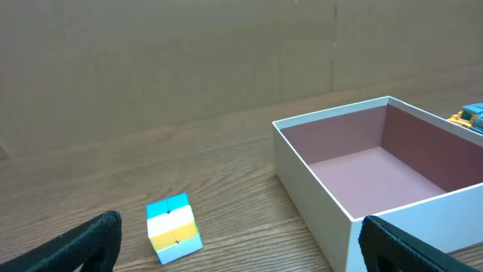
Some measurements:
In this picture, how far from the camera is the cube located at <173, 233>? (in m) about 0.259 m
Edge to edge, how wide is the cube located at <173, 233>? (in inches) about 1.9 in
